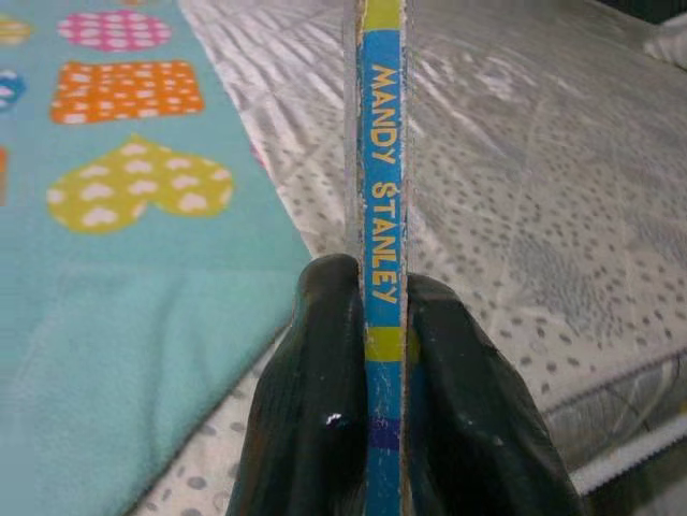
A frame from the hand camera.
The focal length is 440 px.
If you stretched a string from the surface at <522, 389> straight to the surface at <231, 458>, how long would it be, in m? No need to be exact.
0.16 meters
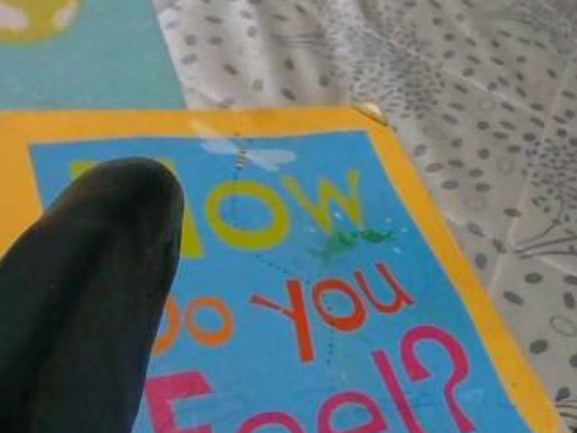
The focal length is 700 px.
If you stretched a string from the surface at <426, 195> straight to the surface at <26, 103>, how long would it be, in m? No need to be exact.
0.16 meters
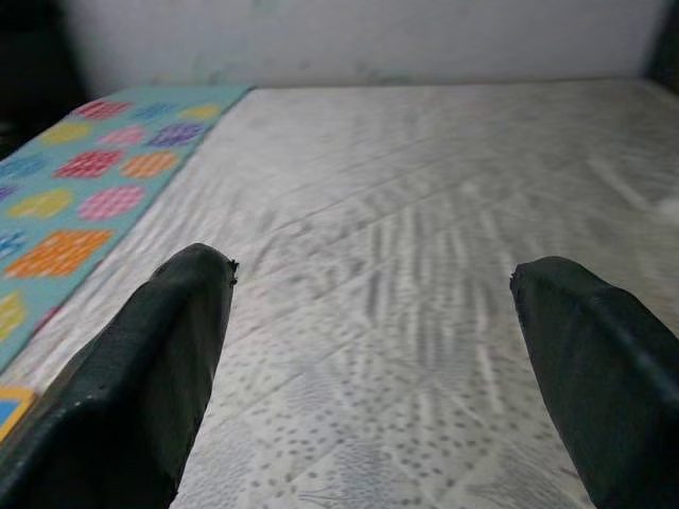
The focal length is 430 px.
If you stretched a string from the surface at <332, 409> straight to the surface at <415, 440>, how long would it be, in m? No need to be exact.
0.09 meters
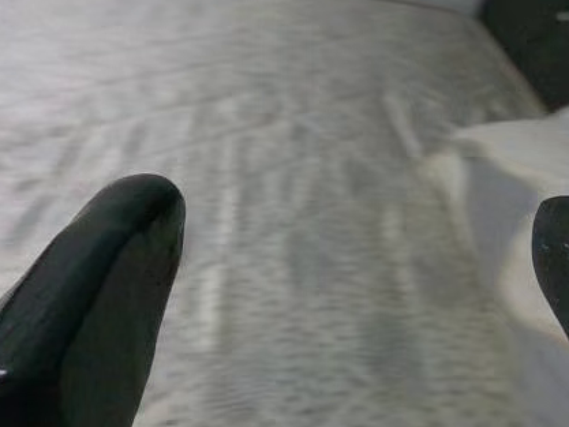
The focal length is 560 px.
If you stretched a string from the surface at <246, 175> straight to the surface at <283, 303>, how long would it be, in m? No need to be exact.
0.21 meters
